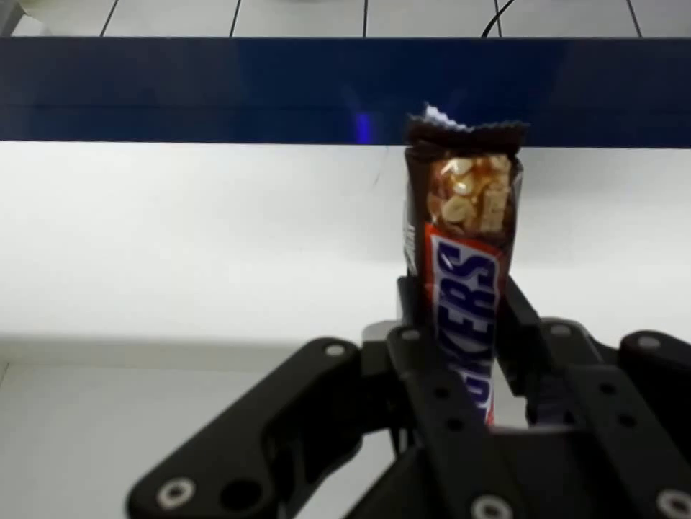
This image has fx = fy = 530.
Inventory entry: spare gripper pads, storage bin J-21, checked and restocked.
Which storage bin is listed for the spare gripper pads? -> Bin J-21
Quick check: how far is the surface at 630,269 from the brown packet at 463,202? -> 21.8 cm.
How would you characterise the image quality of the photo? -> The image is somewhat soft, with a bright white background.
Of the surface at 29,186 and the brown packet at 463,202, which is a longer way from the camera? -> The surface at 29,186.
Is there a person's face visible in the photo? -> No, there is not.
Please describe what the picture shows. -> A black gripper holds a wrapped chocolate bar upright in front of a white surface with a dark blue band and pale tiles beyond it.
